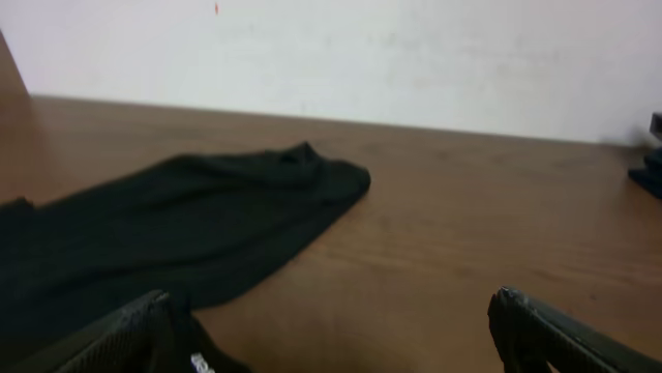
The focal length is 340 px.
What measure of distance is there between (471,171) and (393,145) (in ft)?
0.41

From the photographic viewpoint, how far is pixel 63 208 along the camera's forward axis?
0.33m

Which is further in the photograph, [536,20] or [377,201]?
[536,20]

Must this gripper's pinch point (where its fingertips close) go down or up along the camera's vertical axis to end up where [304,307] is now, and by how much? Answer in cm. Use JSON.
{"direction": "down", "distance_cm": 6.6}

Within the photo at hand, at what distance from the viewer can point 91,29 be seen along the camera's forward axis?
1.790 ft

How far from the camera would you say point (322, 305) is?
28.4cm

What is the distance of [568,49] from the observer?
21.44 inches

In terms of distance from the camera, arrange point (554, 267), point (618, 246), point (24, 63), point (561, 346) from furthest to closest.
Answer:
point (24, 63), point (618, 246), point (554, 267), point (561, 346)

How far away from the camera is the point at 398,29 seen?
1.759 feet

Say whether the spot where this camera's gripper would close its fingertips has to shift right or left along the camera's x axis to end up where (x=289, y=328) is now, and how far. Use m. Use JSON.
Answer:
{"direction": "left", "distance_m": 0.034}

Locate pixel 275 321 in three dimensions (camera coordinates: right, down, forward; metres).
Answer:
(-0.046, 0.107, 0.267)

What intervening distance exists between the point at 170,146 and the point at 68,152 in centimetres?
12.6

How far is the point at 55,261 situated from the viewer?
28.1 centimetres

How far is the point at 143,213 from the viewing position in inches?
13.42

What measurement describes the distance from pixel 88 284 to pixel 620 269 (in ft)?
1.67

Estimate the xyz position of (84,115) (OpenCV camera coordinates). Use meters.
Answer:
(-0.411, -0.118, 0.548)

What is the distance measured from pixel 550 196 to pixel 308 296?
376 mm

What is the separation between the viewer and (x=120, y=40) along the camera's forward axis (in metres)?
0.55

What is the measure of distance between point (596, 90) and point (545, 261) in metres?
0.41

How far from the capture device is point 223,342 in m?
0.25

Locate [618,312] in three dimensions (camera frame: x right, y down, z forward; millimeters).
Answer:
(260, 115, 304)

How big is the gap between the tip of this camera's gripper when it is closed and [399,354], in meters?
0.19

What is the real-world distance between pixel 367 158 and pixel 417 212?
0.14 metres

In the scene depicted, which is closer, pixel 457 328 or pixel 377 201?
pixel 457 328

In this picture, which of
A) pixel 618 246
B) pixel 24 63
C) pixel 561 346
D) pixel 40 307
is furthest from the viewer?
pixel 24 63

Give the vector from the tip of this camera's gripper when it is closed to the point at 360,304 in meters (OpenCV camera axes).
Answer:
(0.024, 0.067, 0.193)

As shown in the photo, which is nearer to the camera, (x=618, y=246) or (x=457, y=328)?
(x=457, y=328)
